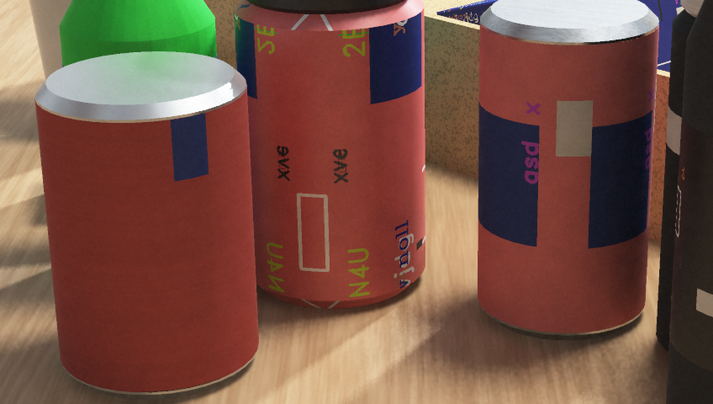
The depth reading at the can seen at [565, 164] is 569 millimetres.
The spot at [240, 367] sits 571 millimetres from the camera.
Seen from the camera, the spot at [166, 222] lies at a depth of 533 millimetres.
